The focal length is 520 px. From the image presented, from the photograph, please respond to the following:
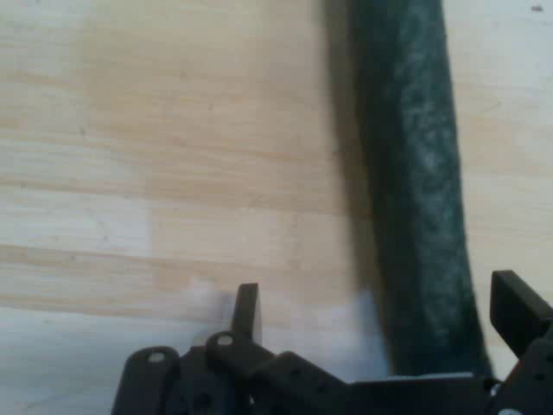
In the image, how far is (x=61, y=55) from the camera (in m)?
0.209

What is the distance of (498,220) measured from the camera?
0.702 feet

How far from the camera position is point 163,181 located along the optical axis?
20.7cm

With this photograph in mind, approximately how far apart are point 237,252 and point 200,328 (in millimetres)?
32

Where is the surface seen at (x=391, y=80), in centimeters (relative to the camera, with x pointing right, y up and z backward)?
(4.0, 4.5, -18.5)

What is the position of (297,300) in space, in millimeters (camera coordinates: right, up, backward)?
(8, -37, -206)

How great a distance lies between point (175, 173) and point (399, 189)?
0.087 m

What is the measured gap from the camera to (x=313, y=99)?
0.214 meters

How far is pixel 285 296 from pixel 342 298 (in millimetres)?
23

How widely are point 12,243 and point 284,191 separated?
106 millimetres

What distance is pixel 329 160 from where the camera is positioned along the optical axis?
21.2 centimetres

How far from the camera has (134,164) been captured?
0.207 metres

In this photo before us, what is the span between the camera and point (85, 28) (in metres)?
0.211

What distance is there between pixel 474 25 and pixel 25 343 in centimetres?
21.9

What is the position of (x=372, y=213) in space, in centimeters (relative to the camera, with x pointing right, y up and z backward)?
(3.8, -0.3, -20.5)

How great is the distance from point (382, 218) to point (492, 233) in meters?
0.052

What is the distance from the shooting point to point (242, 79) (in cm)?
21.3

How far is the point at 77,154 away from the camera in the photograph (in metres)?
0.206
